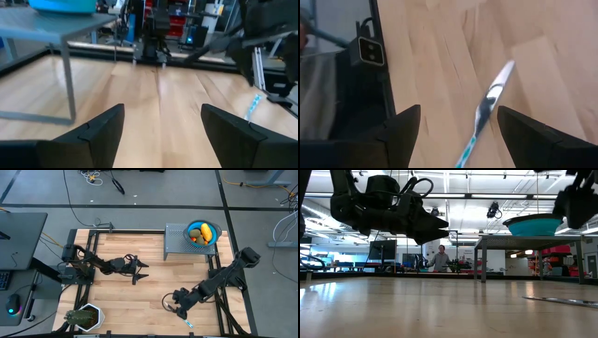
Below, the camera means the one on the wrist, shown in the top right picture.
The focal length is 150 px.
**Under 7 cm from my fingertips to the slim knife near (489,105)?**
no

